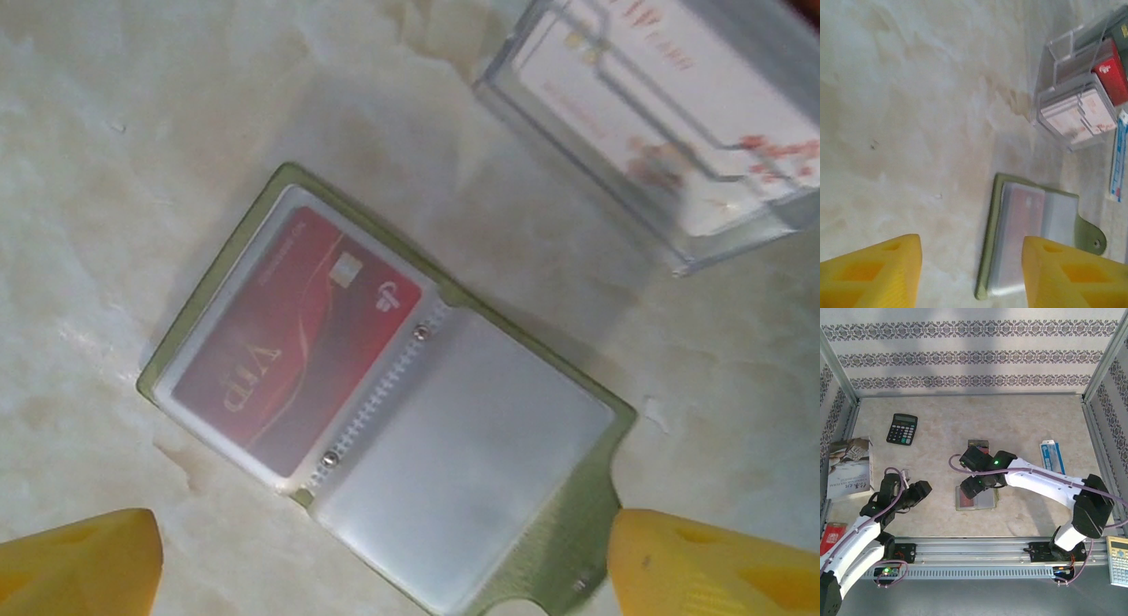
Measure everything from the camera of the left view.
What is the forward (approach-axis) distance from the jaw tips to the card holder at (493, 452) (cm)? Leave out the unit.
8.4
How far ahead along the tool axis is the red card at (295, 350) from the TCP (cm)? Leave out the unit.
10.4
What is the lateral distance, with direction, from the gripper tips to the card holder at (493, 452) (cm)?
right 3.9
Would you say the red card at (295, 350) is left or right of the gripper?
left
